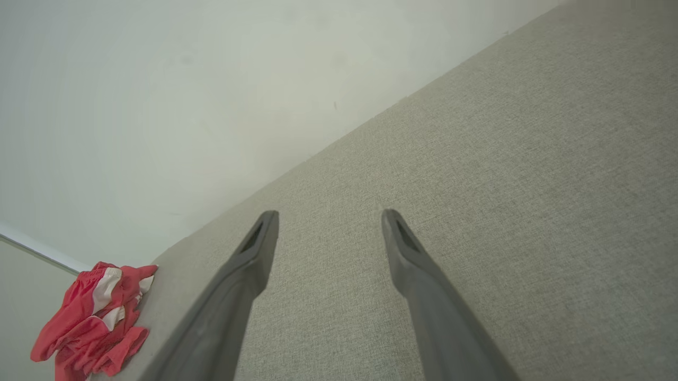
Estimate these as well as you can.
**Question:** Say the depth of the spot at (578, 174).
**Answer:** Around 16.4 cm.

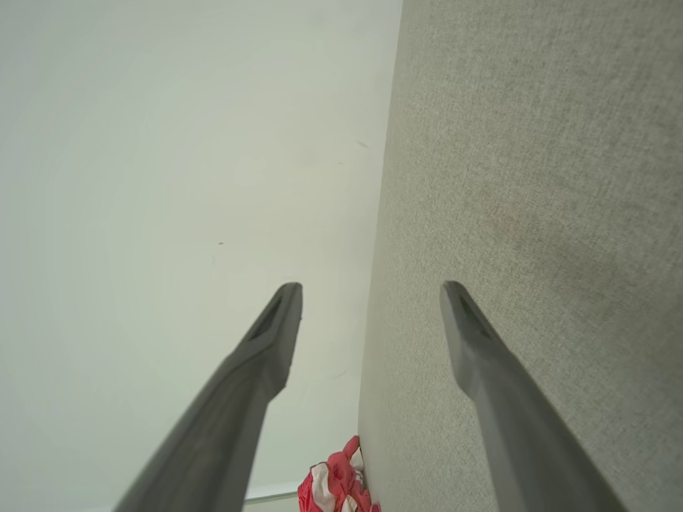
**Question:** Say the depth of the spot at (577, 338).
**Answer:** Around 11.3 cm.

